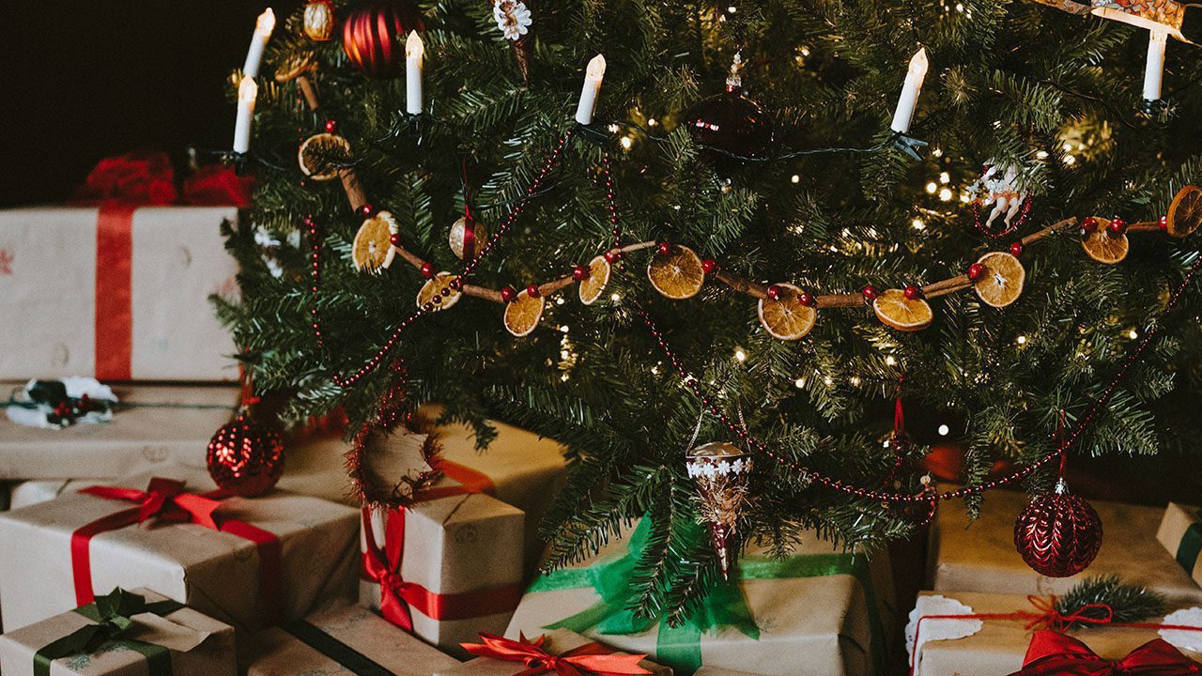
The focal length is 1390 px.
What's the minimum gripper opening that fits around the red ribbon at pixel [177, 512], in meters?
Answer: 0.21
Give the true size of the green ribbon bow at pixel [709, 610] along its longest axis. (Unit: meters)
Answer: 0.32
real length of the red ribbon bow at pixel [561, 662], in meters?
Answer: 0.17
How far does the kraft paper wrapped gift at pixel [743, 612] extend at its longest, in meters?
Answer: 0.34
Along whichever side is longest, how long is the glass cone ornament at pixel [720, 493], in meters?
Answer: 0.12
